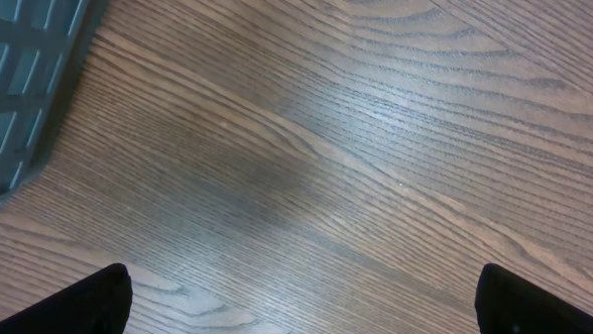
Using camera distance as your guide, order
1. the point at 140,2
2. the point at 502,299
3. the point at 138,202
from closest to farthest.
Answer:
the point at 502,299, the point at 140,2, the point at 138,202

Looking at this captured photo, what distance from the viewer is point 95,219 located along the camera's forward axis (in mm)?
260

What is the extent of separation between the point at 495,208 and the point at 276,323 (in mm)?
208

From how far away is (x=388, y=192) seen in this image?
262 mm

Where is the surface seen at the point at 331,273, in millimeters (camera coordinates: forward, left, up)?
(274, -29, -89)

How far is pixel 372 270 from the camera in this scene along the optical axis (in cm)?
27.4

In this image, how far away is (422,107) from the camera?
0.250 meters

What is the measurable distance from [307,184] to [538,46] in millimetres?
204

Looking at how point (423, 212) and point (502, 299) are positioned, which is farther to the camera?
point (423, 212)

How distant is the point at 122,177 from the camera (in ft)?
0.833

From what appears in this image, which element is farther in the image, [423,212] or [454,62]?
[423,212]

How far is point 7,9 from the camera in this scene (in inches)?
5.50

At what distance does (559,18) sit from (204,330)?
376 mm

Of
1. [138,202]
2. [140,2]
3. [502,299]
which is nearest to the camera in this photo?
[502,299]

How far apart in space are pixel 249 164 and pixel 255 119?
0.035 metres

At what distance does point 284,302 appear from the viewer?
10.93 inches

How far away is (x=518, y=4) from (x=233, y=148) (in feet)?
0.782

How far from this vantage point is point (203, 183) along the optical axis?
0.257 meters

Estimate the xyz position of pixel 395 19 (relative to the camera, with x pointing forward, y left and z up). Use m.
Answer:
(0.238, -0.073, 0.108)

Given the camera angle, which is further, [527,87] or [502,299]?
[527,87]

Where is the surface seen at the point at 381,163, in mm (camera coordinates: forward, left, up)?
(258, -67, 2)

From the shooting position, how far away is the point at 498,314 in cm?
7.7

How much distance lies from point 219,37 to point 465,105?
193mm
